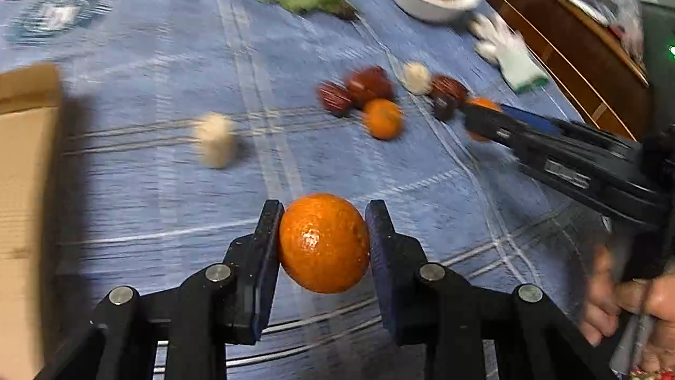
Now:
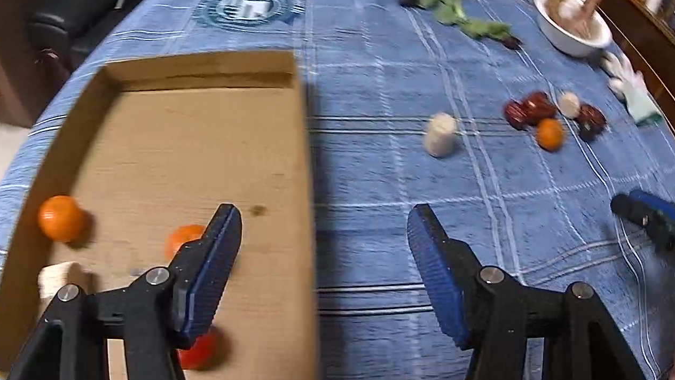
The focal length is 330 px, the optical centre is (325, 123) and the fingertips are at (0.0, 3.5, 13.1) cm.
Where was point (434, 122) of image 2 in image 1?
[202, 126]
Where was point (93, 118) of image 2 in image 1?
out of view
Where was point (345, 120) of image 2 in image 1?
[113, 135]
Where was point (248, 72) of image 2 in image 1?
[22, 93]
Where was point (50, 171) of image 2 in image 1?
out of view
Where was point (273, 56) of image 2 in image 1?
[39, 72]
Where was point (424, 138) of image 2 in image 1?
[196, 147]
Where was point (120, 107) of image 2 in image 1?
out of view
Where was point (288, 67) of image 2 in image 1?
[50, 83]
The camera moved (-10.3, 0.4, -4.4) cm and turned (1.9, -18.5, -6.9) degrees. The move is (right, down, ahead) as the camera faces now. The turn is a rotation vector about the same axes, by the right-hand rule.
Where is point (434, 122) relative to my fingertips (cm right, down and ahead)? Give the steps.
Same point in image 1: (202, 126)
Lens distortion: too large to triangulate
Depth ≈ 25.8 cm
Right of the camera ≈ 8.9 cm
Down from the camera ≈ -0.1 cm
Offset = (right, down, depth) − fingertips = (8.9, -0.1, 25.8) − (0.0, 3.5, 13.1) = (8.9, -3.6, 12.7) cm
Between the fingers? no
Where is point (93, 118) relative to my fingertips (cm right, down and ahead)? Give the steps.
Same point in image 1: out of view, so can't triangulate
Depth ≈ 25.5 cm
Right of the camera ≈ -22.0 cm
Down from the camera ≈ -0.5 cm
Offset = (right, down, depth) − fingertips = (-22.0, -0.5, 25.5) − (0.0, 3.5, 13.1) = (-22.0, -4.0, 12.4) cm
Between the fingers? no
